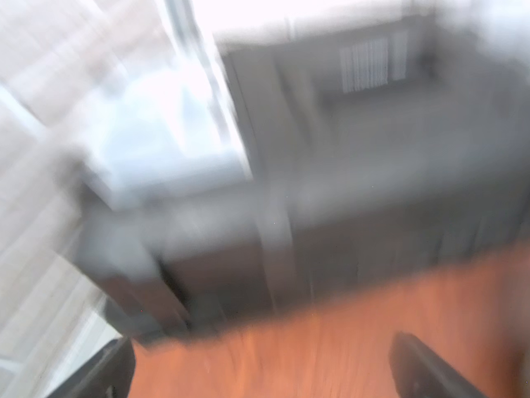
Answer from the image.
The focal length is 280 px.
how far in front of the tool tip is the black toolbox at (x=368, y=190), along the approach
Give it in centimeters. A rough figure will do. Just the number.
7

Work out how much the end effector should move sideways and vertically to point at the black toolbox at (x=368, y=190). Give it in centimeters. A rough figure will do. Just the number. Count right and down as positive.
(+6, -2)

